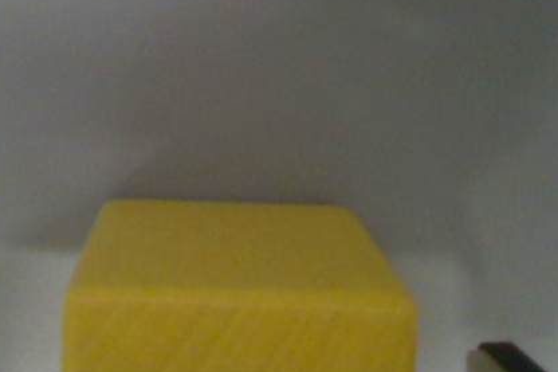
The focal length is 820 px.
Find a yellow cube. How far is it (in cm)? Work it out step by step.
Pixel: (238, 302)
Edges: (67, 294), (408, 294)
Apparent size = 408 − 67 = 341 px
Physical size ≈ 4.3 cm
Distance from the camera = focal length × physical size ÷ apparent size = 820 × 4.3 ÷ 341 = 10.3 cm
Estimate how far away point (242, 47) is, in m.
0.14
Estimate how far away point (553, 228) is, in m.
0.14
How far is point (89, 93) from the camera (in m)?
0.14
